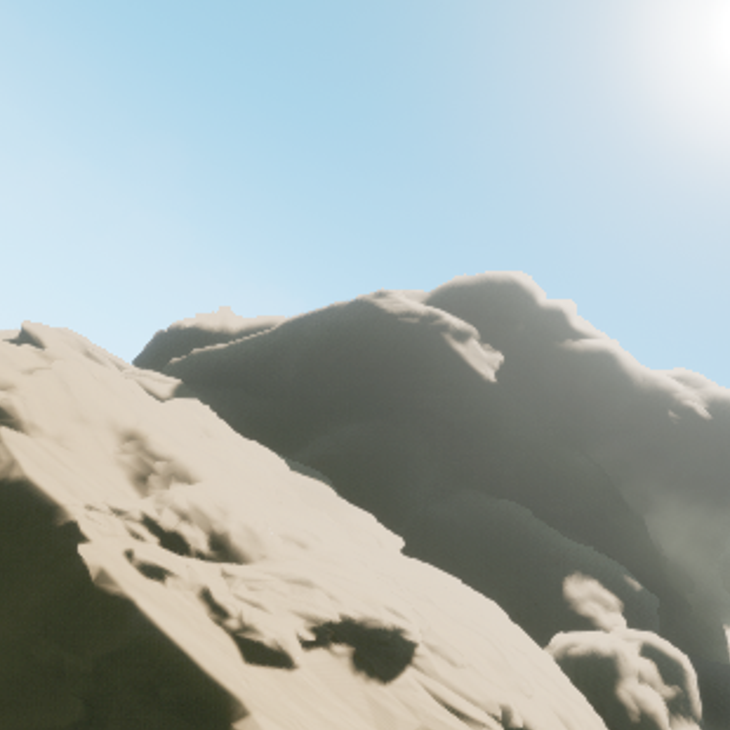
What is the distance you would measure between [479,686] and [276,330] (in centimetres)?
4378

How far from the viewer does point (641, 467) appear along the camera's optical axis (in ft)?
198

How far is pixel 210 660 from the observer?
16.4 metres

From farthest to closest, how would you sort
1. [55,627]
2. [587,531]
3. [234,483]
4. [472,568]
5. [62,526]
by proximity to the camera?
[587,531]
[472,568]
[234,483]
[62,526]
[55,627]

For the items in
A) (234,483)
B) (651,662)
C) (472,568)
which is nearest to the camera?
(234,483)

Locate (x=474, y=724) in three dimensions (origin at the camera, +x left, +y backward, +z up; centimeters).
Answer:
(-286, -1999, -894)

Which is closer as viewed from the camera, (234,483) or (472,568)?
(234,483)

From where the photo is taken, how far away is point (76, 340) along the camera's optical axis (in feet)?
204

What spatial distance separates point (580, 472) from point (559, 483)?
1.90 meters

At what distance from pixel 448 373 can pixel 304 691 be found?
4120 centimetres

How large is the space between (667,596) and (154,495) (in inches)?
1757

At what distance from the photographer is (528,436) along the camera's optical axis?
5968 centimetres

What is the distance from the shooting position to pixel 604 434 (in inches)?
2539

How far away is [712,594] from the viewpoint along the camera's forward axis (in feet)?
192

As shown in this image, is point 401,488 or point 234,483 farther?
point 401,488

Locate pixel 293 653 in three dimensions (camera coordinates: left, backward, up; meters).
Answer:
(1.56, -18.23, -6.51)

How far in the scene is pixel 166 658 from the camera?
53.5 ft

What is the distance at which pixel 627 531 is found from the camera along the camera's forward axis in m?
58.0

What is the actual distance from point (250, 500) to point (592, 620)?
83.4 feet

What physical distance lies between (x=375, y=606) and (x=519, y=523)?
1227 inches

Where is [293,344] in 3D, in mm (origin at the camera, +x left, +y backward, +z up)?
(5598, -61709, 1874)

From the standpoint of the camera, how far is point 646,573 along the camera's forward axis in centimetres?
5636

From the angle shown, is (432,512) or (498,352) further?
(498,352)
